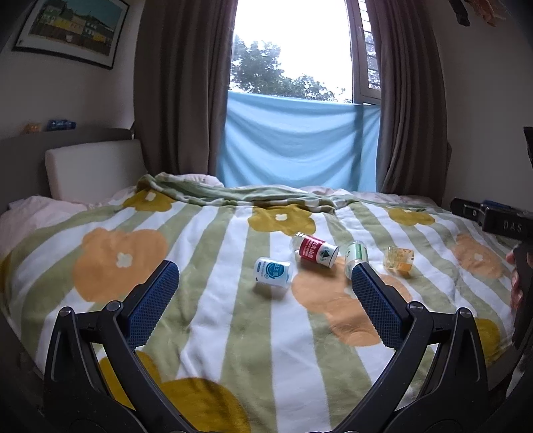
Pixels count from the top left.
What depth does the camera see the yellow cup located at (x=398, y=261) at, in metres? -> around 0.437 m
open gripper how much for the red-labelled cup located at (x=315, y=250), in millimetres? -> around 62 mm
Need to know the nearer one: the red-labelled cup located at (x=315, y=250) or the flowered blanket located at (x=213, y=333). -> the flowered blanket
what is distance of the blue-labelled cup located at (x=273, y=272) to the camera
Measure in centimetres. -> around 40.2 cm
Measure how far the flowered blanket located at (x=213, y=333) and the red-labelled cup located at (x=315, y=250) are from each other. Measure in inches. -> around 12.1 in
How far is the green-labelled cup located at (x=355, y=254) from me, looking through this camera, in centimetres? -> around 43.8 cm
